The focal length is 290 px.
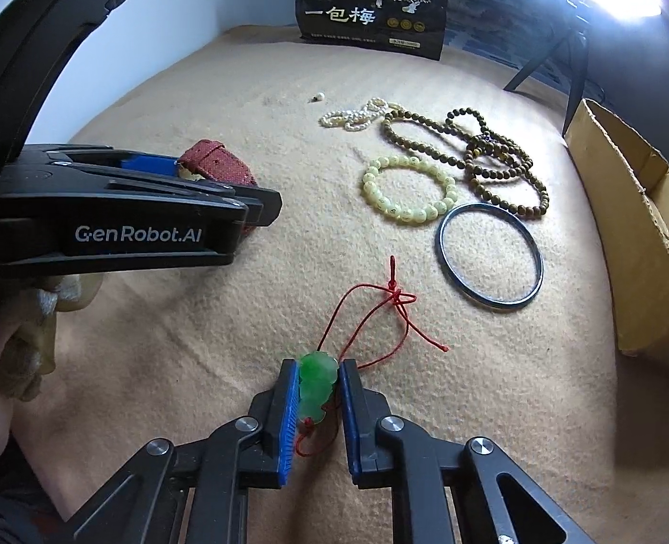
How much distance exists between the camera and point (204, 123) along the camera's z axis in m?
0.24

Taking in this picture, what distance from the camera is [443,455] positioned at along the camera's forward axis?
2.54 inches

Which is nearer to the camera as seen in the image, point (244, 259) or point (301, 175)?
point (244, 259)

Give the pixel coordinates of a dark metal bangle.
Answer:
(490, 257)

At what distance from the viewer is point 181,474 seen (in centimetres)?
5.4

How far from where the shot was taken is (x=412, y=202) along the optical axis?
171 millimetres

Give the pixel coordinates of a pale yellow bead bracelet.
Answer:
(408, 189)

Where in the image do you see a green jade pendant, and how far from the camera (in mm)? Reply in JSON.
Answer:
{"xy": [318, 388], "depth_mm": 109}

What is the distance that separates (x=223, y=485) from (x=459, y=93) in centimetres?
37.6

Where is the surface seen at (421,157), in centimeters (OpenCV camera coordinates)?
(6.4, -8.4, 19.7)

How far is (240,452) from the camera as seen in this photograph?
0.206ft

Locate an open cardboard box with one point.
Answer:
[634, 227]

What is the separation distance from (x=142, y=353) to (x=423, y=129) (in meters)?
0.26

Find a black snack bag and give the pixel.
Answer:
(372, 12)

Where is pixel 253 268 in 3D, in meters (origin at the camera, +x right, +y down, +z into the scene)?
(-0.042, -0.002, 0.150)

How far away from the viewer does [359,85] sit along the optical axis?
0.886 ft

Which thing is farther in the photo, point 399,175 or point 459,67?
point 459,67

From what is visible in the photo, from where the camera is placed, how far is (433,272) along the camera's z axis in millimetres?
145

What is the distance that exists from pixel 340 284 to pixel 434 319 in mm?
48

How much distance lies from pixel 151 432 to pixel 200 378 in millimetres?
39

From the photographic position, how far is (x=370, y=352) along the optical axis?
125 mm

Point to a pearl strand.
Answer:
(358, 113)

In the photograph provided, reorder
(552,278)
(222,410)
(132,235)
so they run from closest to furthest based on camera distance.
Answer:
(132,235) < (222,410) < (552,278)
